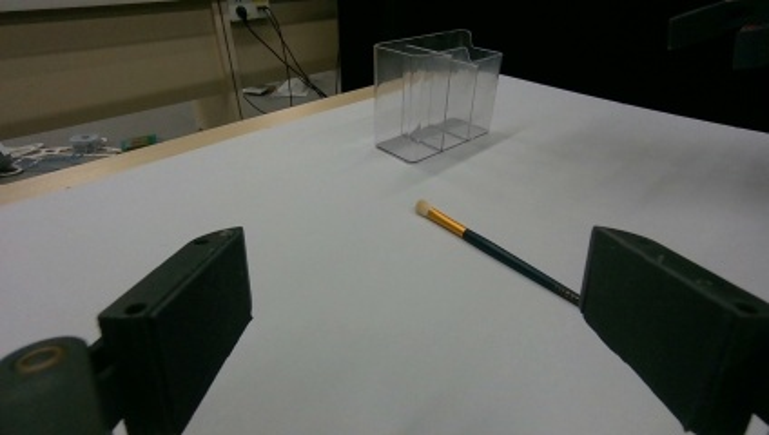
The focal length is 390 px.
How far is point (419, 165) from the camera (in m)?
0.380
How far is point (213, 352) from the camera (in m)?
0.078
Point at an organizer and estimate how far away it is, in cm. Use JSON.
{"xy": [436, 75], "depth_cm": 34.5}
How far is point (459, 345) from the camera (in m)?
0.209
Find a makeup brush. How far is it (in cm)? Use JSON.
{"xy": [425, 211], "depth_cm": 30.7}
